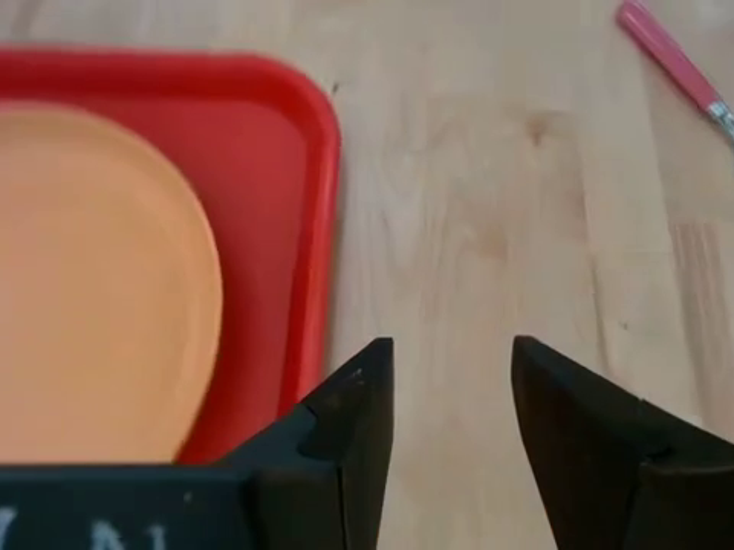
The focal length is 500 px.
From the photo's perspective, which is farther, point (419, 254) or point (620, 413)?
point (419, 254)

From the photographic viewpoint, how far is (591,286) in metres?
0.26

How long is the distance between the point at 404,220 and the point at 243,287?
9.6 centimetres

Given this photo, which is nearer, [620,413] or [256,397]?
[620,413]

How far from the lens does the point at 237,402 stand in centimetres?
25.4

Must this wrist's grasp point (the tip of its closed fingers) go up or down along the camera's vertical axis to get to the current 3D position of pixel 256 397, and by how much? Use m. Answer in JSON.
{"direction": "down", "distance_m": 0.042}

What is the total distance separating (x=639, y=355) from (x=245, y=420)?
0.20 m

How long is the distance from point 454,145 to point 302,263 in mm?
116

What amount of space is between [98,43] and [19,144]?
0.314 ft

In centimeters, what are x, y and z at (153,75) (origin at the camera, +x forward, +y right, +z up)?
(30.9, -12.8, 12.0)

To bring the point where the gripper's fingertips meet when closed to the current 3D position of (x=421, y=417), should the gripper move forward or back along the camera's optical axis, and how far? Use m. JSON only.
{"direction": "forward", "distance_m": 0.136}

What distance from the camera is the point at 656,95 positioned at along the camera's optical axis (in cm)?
29.7

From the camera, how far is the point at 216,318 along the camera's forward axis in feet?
0.78

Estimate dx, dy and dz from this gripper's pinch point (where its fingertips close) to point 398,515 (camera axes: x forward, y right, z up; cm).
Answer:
(12.2, -0.4, -9.3)

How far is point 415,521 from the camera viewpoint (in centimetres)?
22.9

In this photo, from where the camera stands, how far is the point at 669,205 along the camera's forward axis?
0.27 metres

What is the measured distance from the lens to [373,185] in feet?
0.95

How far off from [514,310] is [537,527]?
10.5 centimetres

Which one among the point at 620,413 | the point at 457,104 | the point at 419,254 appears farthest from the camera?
the point at 457,104

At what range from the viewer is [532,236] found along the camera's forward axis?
0.890 ft

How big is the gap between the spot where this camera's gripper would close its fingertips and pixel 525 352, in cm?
1.9

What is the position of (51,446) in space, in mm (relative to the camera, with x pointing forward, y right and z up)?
(252, -154, -84)

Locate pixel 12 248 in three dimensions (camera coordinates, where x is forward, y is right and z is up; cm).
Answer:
(29.0, -19.6, 1.5)

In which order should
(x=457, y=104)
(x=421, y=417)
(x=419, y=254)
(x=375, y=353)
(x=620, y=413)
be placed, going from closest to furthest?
(x=620, y=413) < (x=375, y=353) < (x=421, y=417) < (x=419, y=254) < (x=457, y=104)

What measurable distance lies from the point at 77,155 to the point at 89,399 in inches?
5.30

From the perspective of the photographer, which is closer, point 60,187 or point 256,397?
point 256,397

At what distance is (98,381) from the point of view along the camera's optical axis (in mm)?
260
